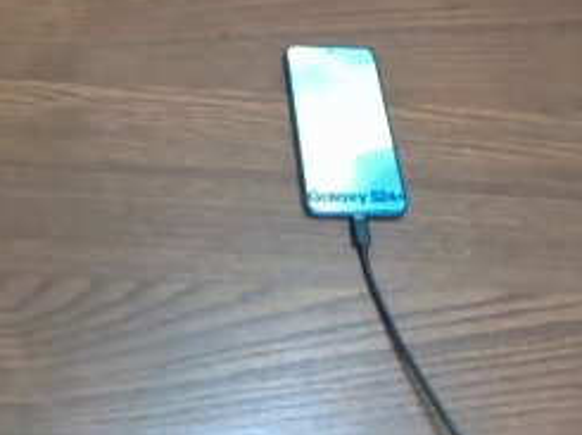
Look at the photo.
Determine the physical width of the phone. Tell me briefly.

Measured across, the phone comes to 7.7 cm.

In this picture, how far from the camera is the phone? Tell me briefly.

The phone has a depth from the camera of 58.0 cm.

